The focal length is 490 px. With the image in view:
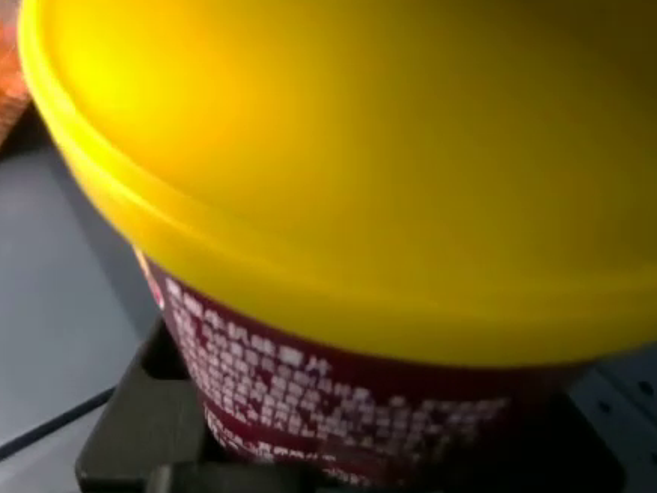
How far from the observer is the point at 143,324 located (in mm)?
255

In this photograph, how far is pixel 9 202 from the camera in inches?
11.52

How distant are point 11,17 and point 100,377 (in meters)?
0.196

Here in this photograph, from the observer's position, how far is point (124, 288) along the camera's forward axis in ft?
0.875

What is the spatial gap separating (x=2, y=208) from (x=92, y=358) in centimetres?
12.6

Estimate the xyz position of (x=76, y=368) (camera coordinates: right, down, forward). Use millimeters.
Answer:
(-127, 61, 235)

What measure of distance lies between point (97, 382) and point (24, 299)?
6.8cm

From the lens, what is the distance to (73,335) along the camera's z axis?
0.806ft

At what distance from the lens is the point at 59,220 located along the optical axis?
0.949 ft

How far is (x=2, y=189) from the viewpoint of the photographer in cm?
29.8

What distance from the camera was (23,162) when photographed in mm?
314

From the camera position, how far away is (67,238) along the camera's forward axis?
0.282 meters

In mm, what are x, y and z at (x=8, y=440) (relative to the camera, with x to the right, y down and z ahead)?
(-147, 89, 211)

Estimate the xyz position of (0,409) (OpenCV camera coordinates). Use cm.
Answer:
(-15.5, 7.7, 21.8)

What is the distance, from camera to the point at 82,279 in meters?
0.267
